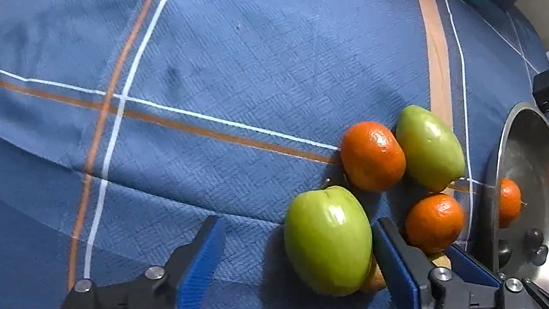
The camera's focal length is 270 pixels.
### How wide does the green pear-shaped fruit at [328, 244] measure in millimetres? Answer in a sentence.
The width across the green pear-shaped fruit at [328, 244] works out to 37 mm.

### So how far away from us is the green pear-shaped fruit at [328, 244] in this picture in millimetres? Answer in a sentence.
The range from the camera to the green pear-shaped fruit at [328, 244] is 100 mm.

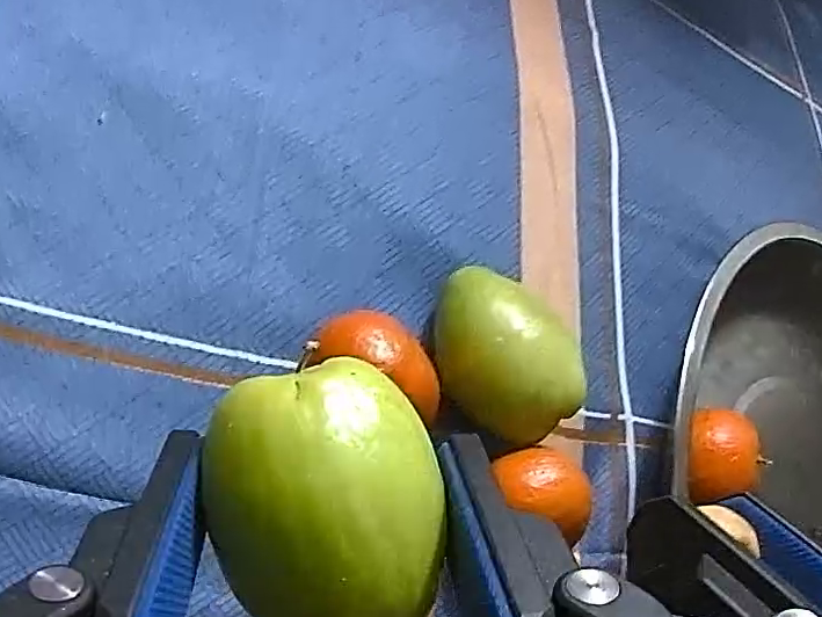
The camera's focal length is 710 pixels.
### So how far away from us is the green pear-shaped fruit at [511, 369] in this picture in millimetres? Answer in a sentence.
The range from the camera to the green pear-shaped fruit at [511, 369] is 182 mm.

